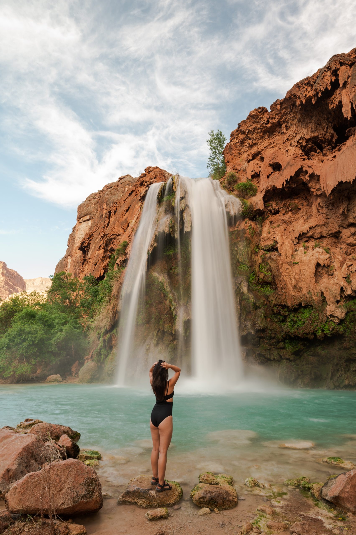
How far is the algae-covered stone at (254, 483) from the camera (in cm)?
450.8
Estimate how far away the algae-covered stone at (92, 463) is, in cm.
534.0
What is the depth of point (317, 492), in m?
4.16
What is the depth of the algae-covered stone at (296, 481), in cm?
452.3
